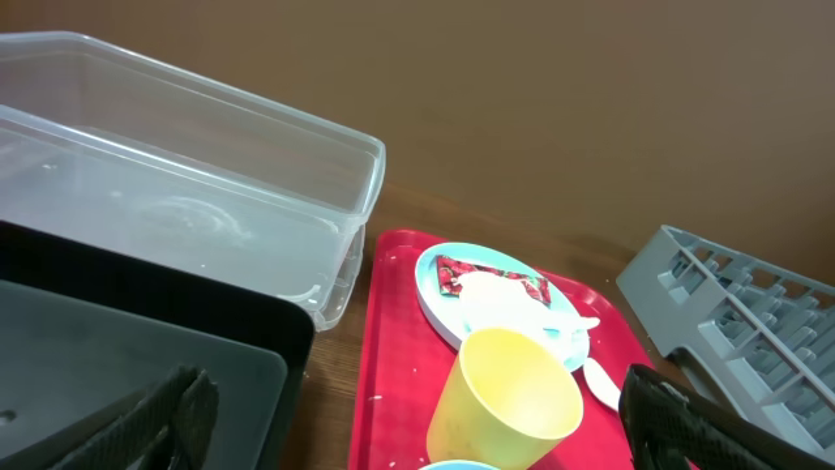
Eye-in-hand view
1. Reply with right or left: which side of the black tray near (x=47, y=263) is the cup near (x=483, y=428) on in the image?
right
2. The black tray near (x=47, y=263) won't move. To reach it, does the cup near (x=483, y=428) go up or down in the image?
up
